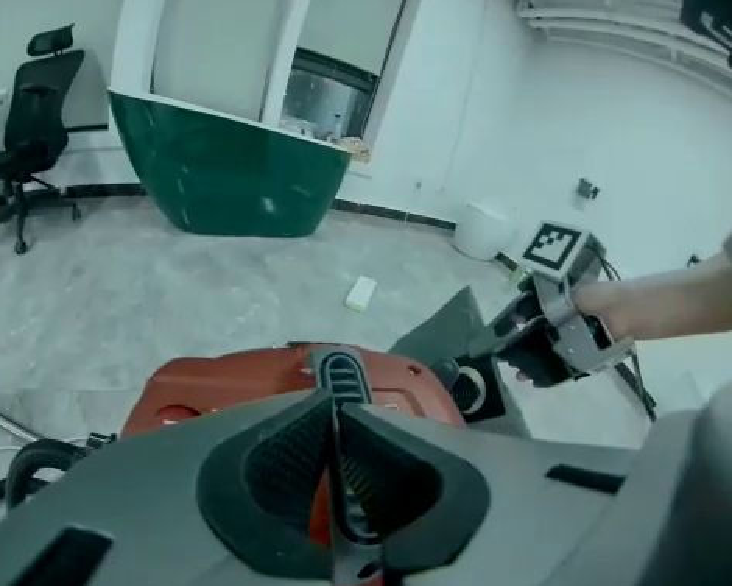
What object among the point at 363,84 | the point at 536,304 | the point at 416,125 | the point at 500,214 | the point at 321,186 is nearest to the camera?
the point at 536,304

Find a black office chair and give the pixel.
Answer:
(25, 131)

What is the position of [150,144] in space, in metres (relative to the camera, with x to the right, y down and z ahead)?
(-0.812, -0.584, 0.584)

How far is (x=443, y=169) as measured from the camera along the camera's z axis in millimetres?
2139

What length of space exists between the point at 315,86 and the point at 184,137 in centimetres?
131.9

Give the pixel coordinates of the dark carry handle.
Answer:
(338, 371)

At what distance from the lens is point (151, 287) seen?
2.071 ft

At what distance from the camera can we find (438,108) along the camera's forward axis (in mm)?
1715

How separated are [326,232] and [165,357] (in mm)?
1156

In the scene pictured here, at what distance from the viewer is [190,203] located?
83.5 cm

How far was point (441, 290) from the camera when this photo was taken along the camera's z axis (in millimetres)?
1361

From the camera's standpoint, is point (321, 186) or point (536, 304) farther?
point (321, 186)

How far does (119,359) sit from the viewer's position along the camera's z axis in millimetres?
415

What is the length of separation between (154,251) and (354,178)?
1.558 metres

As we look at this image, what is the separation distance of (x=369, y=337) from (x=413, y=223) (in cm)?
181.9

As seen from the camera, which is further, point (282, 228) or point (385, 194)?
point (385, 194)

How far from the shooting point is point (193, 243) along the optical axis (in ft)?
2.976

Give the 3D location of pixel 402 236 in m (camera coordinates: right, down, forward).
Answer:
(0.306, -0.467, 1.916)

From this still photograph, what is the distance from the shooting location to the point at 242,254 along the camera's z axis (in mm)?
973
